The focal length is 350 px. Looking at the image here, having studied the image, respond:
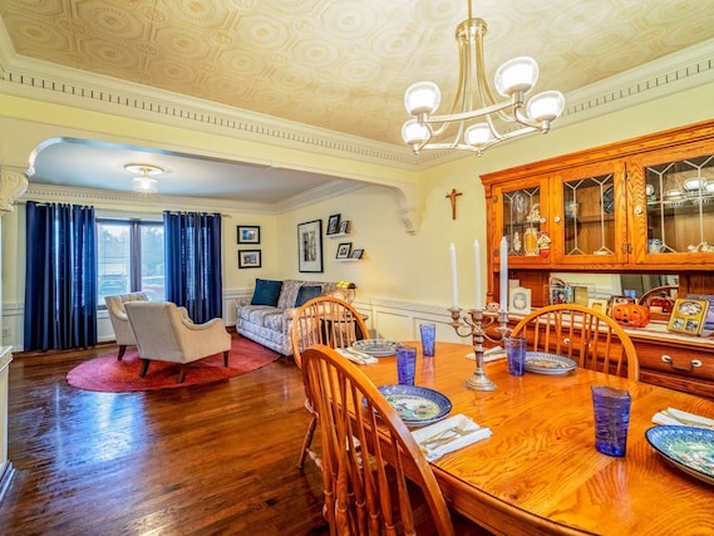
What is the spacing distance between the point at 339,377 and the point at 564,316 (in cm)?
214

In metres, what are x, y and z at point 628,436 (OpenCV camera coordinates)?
(0.71, 0.44, 0.95)

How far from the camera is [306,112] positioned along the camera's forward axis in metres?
2.56

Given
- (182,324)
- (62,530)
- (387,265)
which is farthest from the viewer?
(387,265)

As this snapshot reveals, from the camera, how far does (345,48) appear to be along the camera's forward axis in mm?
1814

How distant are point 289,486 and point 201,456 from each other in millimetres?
669

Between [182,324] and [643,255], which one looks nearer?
[643,255]

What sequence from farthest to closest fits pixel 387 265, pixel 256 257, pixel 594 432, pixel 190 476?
pixel 256 257, pixel 387 265, pixel 190 476, pixel 594 432

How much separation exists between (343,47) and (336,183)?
3002 mm

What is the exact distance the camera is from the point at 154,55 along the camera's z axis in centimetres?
183

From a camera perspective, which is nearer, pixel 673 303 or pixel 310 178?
pixel 673 303

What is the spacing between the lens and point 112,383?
341cm

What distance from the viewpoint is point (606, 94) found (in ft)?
7.59

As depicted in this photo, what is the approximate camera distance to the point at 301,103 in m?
2.41

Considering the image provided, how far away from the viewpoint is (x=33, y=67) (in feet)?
6.00

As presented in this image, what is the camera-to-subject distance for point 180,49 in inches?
70.1

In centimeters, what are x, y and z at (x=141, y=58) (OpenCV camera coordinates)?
(-118, -115, 184)

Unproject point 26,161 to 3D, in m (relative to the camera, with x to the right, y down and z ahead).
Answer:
(-1.85, -0.60, 1.86)

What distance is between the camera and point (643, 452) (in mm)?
863

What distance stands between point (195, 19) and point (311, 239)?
4099 millimetres

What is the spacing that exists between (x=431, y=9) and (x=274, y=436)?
2.62 metres

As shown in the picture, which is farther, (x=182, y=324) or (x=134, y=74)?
(x=182, y=324)

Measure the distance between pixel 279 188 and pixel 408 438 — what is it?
4943 mm
